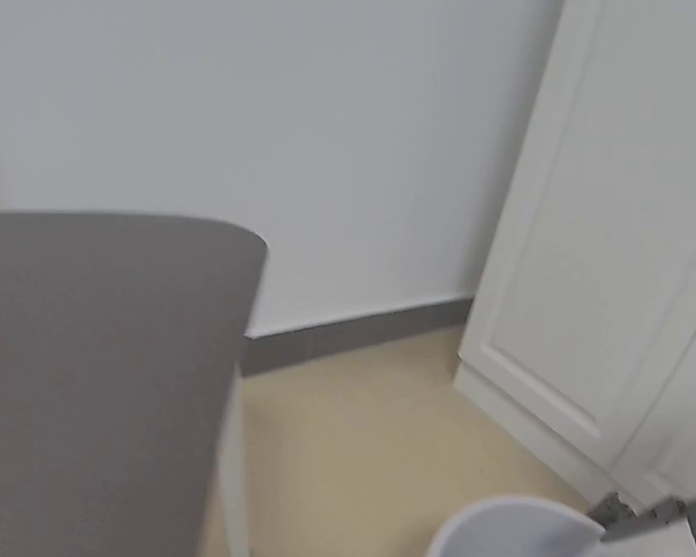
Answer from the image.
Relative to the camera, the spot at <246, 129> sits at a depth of 27 inches.
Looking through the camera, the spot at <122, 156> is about 23 inches away.
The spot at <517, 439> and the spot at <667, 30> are 31 inches apart.
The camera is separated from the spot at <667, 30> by 20 inches.
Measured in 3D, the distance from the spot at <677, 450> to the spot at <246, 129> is 33 inches.
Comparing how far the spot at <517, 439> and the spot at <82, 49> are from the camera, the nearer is the spot at <82, 49>.
